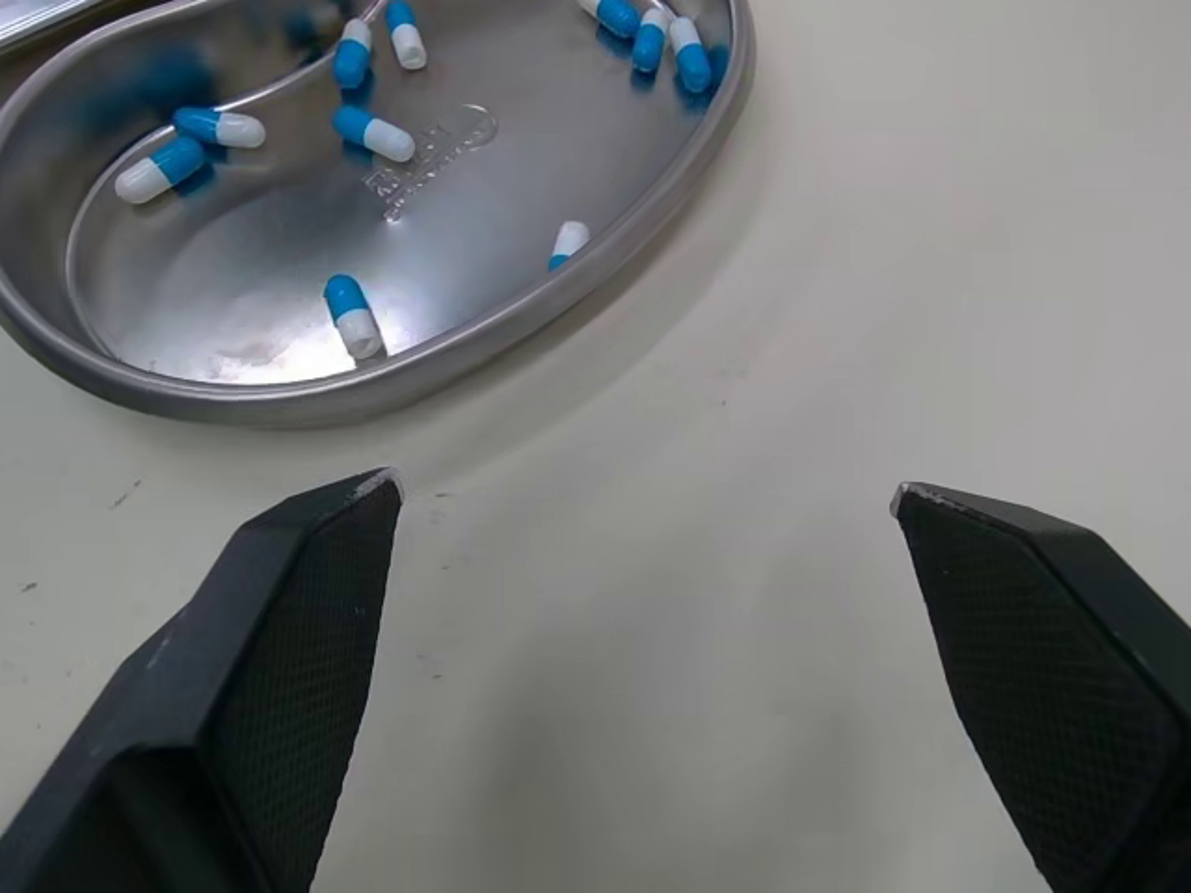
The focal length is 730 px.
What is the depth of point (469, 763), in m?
0.116
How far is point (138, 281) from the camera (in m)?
0.157
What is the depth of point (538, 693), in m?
0.124
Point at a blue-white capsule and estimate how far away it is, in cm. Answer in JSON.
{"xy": [179, 159], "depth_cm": 16.5}
